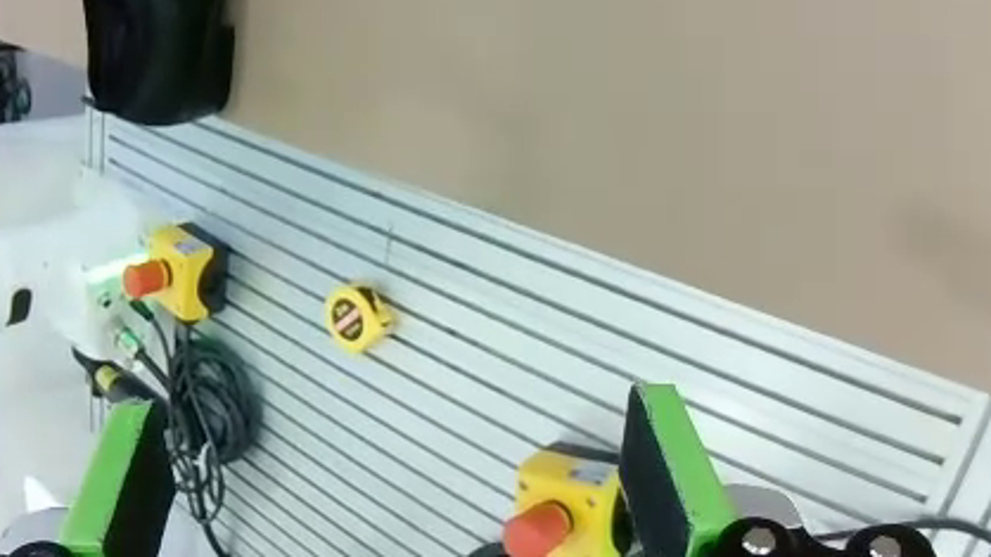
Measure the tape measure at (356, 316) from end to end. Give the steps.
True size ≈ 6.0 cm
Edge pixels: (337, 289), (375, 343)
Apparent size = √((375 - 337)² + (343 - 289)²) = 66 px
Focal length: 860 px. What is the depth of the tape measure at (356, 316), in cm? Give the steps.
Depth = focal length × true size / apparent size = 860 × 6.0 / 66 = 78.2 cm
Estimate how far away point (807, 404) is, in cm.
50.2
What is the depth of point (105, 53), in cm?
58.7
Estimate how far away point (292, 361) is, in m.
0.852
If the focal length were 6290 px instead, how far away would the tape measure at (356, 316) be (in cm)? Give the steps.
Depth = focal length × true size / apparent size = 6290 × 6.0 / 66 = 571.8 cm
